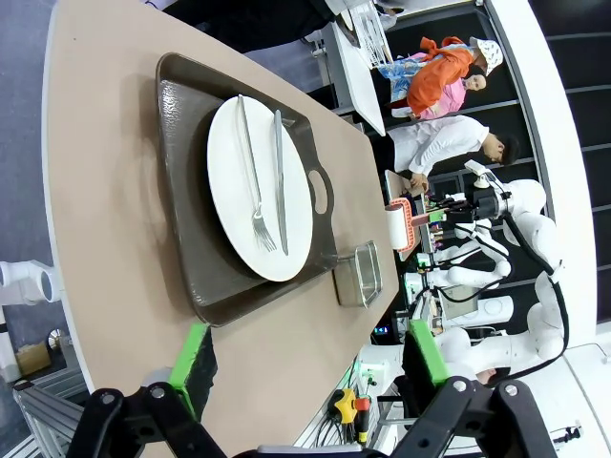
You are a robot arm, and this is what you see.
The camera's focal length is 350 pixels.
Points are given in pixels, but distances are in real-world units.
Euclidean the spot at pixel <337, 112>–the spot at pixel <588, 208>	381 cm
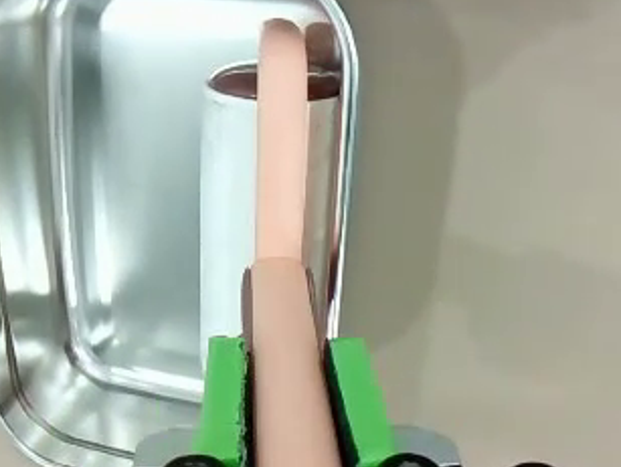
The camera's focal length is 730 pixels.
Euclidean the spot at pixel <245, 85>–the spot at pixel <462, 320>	12 cm
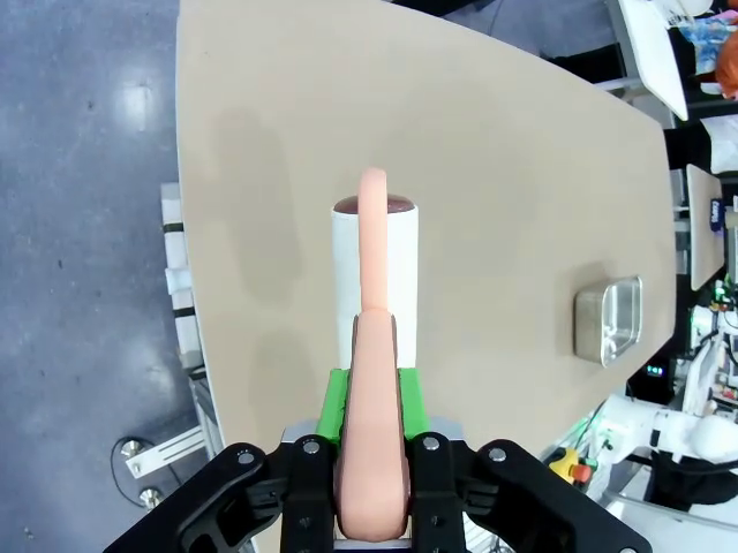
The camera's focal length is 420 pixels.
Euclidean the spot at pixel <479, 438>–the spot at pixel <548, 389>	16 cm
